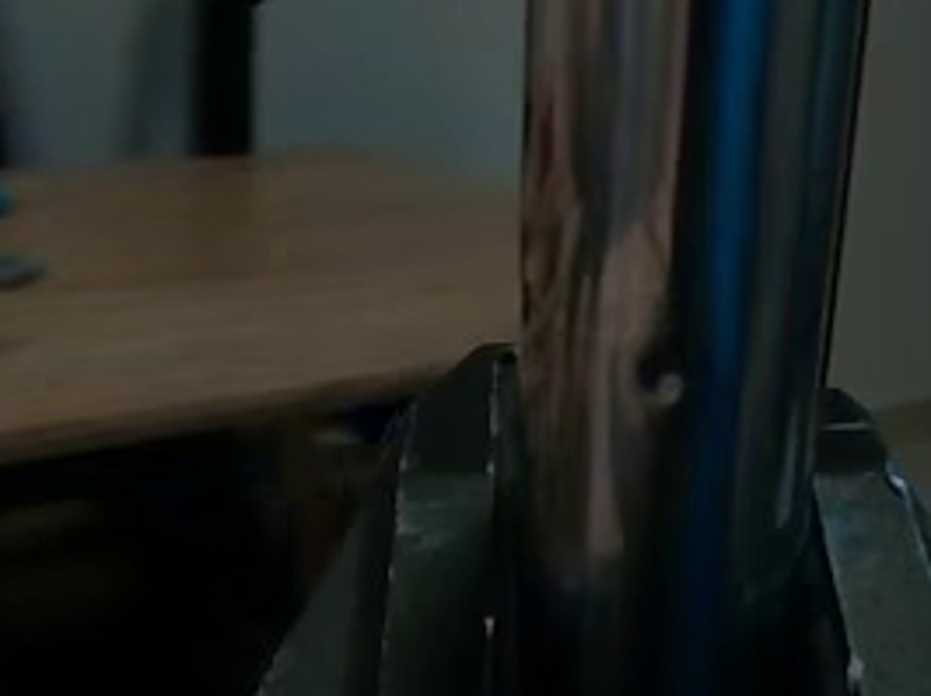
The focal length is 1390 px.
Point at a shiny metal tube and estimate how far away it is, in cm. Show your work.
Pixel: (638, 550)
Endpoints: (528, 211), (839, 222)
Apparent size = sqrt((839 - 528)^2 + (222 - 211)^2) = 311 px
Actual size ≈ 1.6 cm
Distance from the camera = focal length * actual size / apparent size = 1390 * 1.6 / 311 = 7.2 cm
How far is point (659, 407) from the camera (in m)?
0.070
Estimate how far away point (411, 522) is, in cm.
7.7
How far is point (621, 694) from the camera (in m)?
0.075
